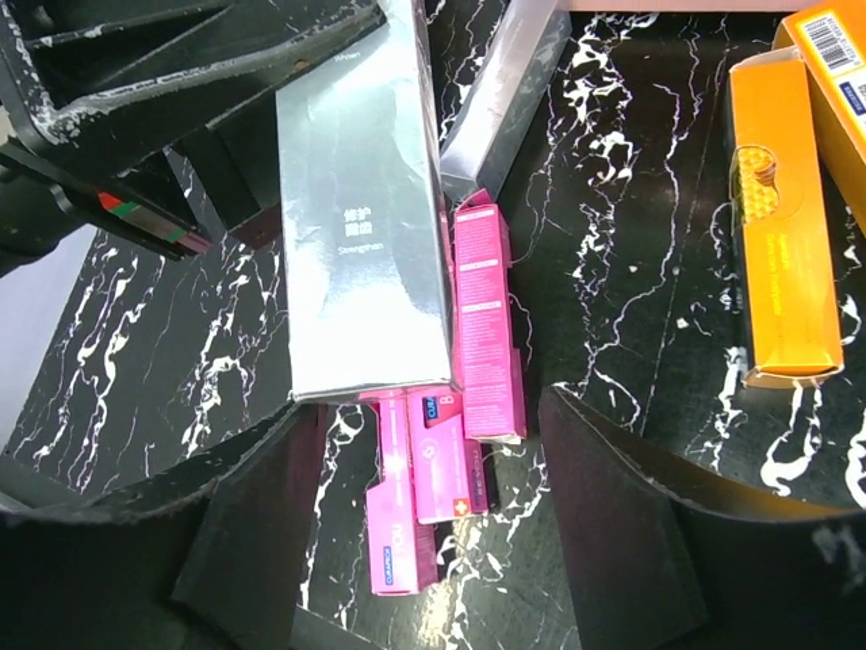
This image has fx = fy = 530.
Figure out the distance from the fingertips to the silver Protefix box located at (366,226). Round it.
5 centimeters.
